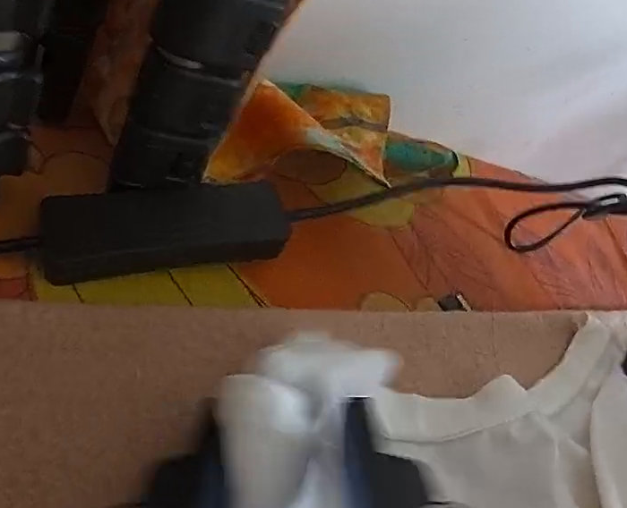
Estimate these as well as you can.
Q: I want to know how far pixel (x=273, y=373) is from the camera. No need to be exact.
A: 14 cm.
Q: how about pixel (x=150, y=448), is it farther than 5 cm from the camera
Write 1 for yes and 0 for no.
A: 1
Q: Tell me how far into the scene pixel (x=12, y=232) sits, measured from the camera. No need to be exact.
A: 13 cm.
Q: Hey, which is nearer the camera, pixel (x=511, y=6) or pixel (x=0, y=433)?
A: Pixel (x=0, y=433).
Q: Find the depth of pixel (x=549, y=73). No need to be exact.
A: 23 cm.
